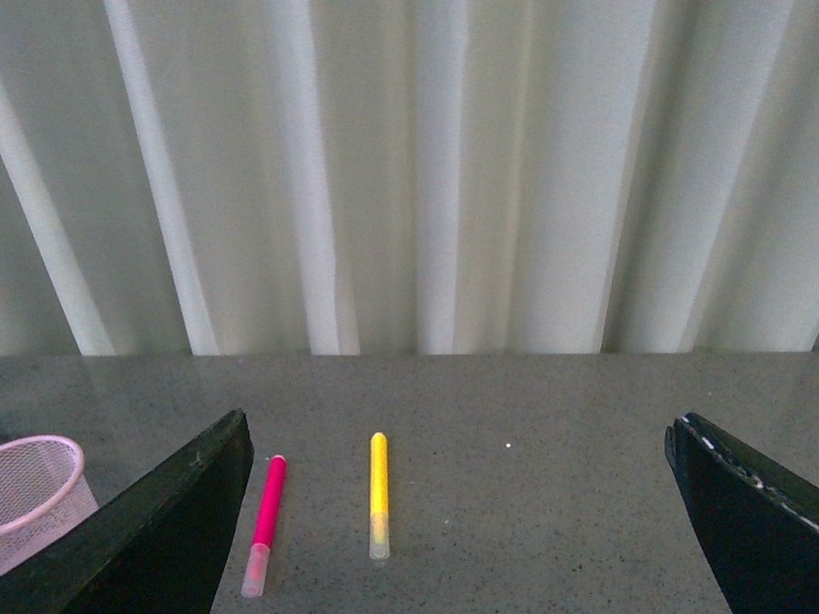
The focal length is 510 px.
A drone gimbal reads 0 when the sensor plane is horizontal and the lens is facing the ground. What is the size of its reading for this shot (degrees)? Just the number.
63

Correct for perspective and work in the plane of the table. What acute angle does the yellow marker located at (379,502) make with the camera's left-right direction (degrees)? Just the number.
88

